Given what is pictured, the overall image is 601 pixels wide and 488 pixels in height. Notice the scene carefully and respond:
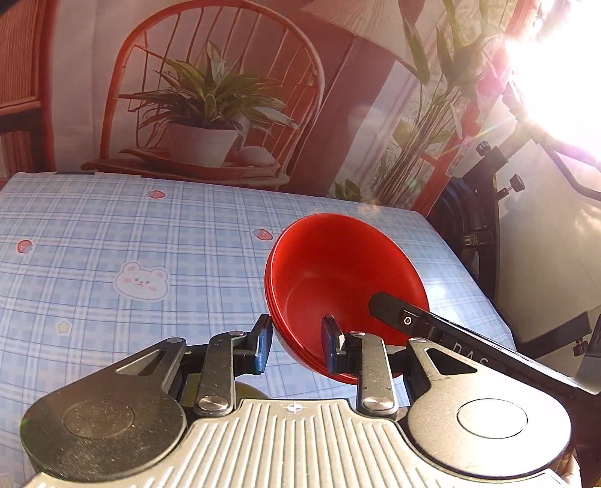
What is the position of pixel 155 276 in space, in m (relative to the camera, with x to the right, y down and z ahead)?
(-0.152, 0.027, 0.279)

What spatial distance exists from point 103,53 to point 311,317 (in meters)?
0.482

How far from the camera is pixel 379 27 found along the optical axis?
1.201ft

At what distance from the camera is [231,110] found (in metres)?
0.439

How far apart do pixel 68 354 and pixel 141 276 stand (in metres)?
0.120

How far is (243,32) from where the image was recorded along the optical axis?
335 mm

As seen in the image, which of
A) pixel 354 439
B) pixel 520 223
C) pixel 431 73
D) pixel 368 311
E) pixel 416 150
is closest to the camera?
pixel 354 439

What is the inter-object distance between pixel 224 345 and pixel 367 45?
528 millimetres

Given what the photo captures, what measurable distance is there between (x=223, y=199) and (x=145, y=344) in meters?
0.255

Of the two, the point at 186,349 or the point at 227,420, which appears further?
the point at 186,349

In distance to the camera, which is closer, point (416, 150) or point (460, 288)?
point (460, 288)

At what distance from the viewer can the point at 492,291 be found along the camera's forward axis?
65.3 cm

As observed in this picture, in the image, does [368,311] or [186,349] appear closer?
[186,349]

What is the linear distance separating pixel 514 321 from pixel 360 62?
920 millimetres

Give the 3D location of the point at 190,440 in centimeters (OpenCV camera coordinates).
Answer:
(-2.2, 3.9, 4.6)

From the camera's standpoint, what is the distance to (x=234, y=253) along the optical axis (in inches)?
13.55

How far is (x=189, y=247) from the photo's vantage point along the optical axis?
0.326 m

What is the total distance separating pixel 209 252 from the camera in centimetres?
33.1

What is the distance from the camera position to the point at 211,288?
296mm

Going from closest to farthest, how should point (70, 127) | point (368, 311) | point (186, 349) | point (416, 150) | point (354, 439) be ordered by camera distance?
point (354, 439), point (186, 349), point (368, 311), point (70, 127), point (416, 150)

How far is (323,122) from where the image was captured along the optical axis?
50.9 centimetres

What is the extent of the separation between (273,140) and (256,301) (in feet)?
1.114

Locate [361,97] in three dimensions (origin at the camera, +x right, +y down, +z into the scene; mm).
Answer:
(129, -302, 478)
